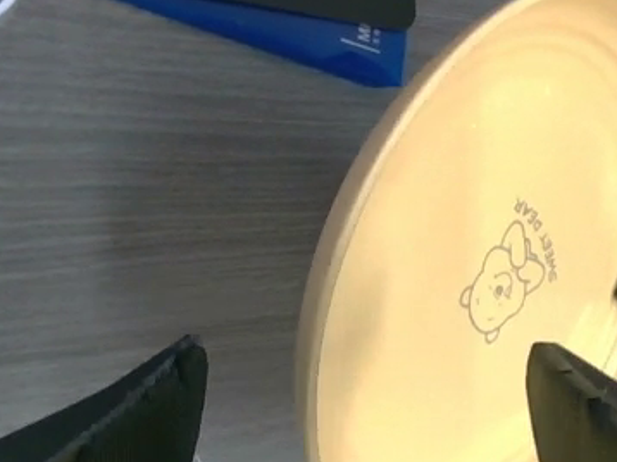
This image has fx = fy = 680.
(1) Could you check which is nearer to the camera, the spot at pixel (142, 264) or the spot at pixel (479, 111)?
Solution: Looking at the spot at pixel (142, 264) and the spot at pixel (479, 111), what sits nearer the lens is the spot at pixel (479, 111).
(2) Depth to the spot at pixel (133, 250), please.
Solution: From where the picture was taken, the spot at pixel (133, 250) is about 302 mm away.
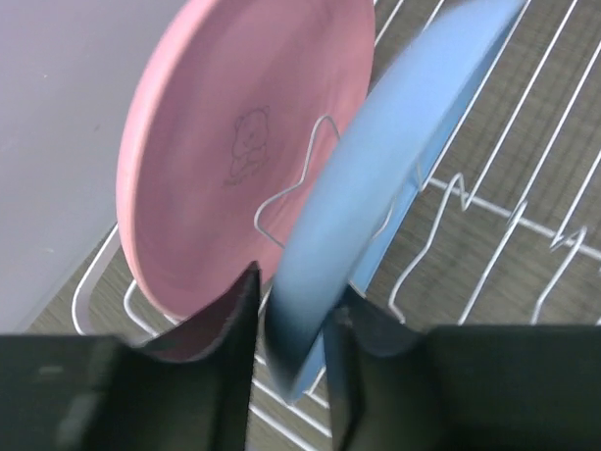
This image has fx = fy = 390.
(3) Could you check which is nearer to the camera, the spot at pixel (274, 352) or the spot at pixel (123, 306)?
Solution: Looking at the spot at pixel (274, 352) and the spot at pixel (123, 306), what sits nearer the lens is the spot at pixel (274, 352).
(4) Depth to the spot at pixel (334, 349), please.
Solution: From where the picture was taken, the spot at pixel (334, 349) is about 91 mm away.
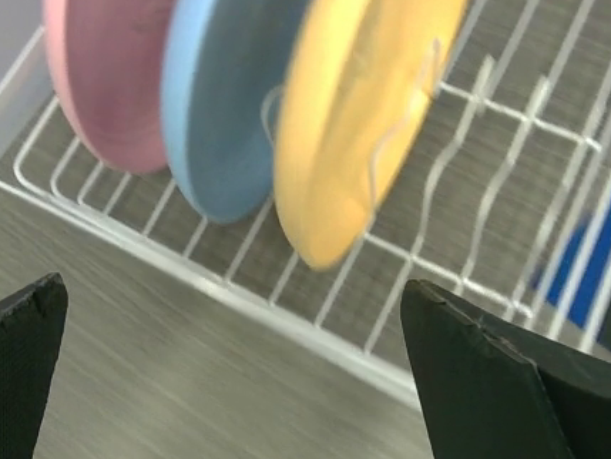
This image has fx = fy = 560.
(5) Depth to the spot at pixel (584, 124), please.
Solution: From where the picture was taken, the spot at pixel (584, 124) is about 371 mm away.
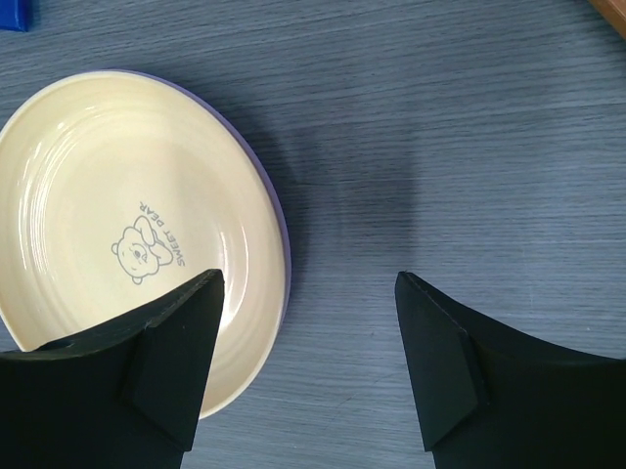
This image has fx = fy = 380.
(6) Depth to the spot at pixel (293, 75), please.
Solution: From where the picture was taken, the spot at pixel (293, 75) is about 198 mm away.
